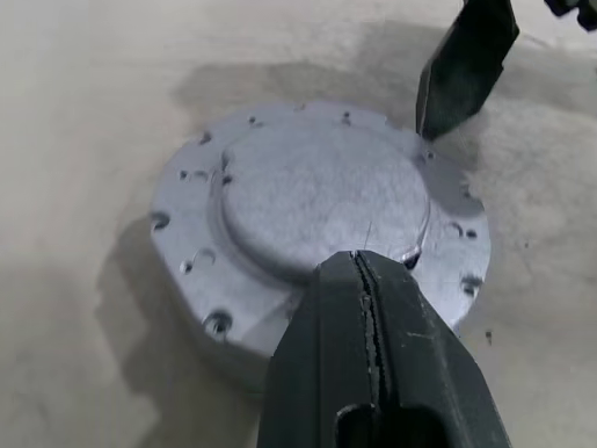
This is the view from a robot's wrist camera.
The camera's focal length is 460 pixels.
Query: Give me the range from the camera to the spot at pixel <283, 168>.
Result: It's about 128 mm away.
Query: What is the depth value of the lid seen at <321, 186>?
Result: 125 mm or so.
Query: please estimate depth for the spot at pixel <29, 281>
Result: Close to 140 mm.
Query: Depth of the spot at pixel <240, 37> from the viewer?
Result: Maybe 248 mm.
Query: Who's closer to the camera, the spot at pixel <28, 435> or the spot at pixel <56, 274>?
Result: It looks like the spot at pixel <28, 435> is nearer.
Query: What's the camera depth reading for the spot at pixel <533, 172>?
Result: I'd say 200 mm.
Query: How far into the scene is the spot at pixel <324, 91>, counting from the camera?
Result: Maybe 223 mm.
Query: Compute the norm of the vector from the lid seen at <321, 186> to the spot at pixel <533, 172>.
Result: My estimate is 125 mm.
